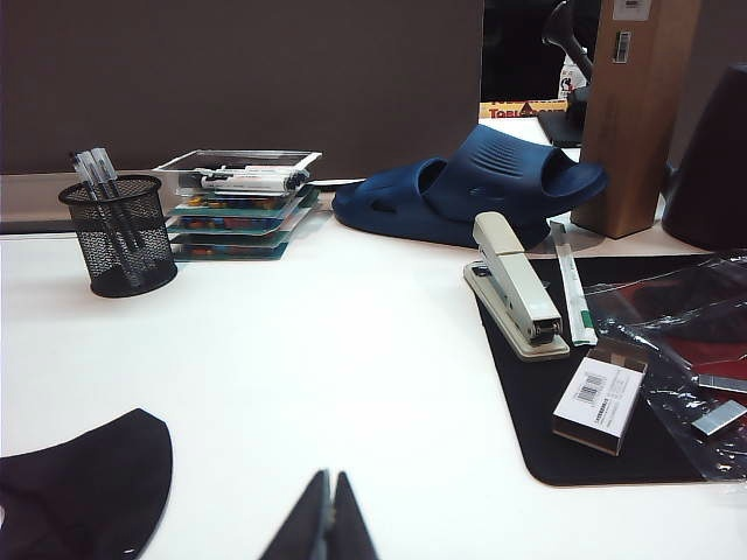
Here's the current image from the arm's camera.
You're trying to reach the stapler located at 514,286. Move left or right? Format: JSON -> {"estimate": "right"}
